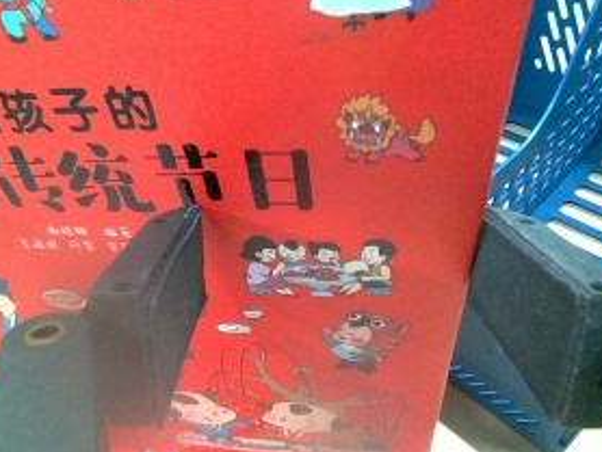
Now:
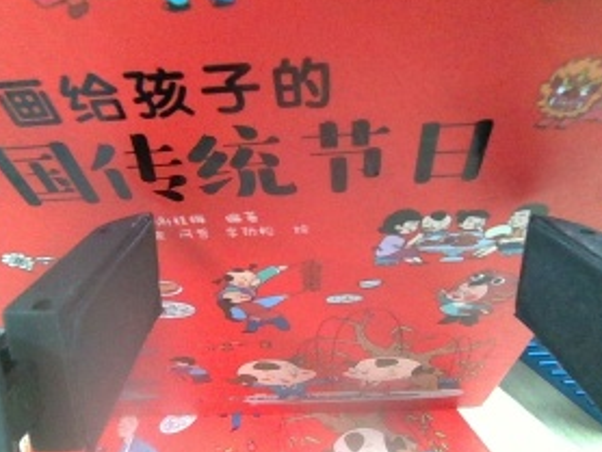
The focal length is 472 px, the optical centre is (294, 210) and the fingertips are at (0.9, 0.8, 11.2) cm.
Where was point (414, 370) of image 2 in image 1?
[333, 423]
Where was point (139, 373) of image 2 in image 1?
out of view
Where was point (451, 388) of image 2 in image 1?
[379, 450]
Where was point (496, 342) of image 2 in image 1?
[406, 398]
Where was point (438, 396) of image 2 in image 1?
out of view
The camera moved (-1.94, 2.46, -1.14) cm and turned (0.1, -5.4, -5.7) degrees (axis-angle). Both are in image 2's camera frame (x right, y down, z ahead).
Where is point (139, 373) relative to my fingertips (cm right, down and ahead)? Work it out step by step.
In image 1: out of view, so can't triangulate
Estimated depth ≈ 17.2 cm
Right of the camera = (x - centre x) · depth / focal length = (139 - 294) · 17.2 / 472 = -5.6 cm
Down from the camera = (y - centre y) · depth / focal length = (373 - 210) · 17.2 / 472 = 5.9 cm
Offset = (right, down, depth) - fingertips = (-5.6, 5.9, 17.2) - (0.9, 0.8, 11.2) = (-6.5, 5.1, 6.0) cm
Between the fingers? no
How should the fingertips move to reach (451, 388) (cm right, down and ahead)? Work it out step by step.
In image 1: (379, 450)
Lens distortion: small
With the camera's turn undone = (379, 450) rotated by (-0.1, 5.4, 5.7) degrees = (401, 465)
Parallax in y = 465 - 388 = 77 px
Pixels from centre = 465 - 210 = 255 px
Depth = (focal length · move down - pixels from centre · move ahead) / parallax = (472 · 2.46 - 255 · (-1.14)) / 77 = (1161.12 - (-290.7)) / 77 = 1451.82 / 77 = 18.9 cm
Right of the camera = (x - centre x) · depth / focal length = (451 - 294) · 18.9 / 472 = 6.3 cm
Down from the camera = (y - centre y) · depth / focal length = (388 - 210) · 18.9 / 472 = 7.1 cm
Offset = (right, down, depth) - fingertips = (6.3, 7.1, 18.9) - (0.9, 0.8, 11.2) = (5.4, 6.3, 7.7) cm
Between the fingers? no
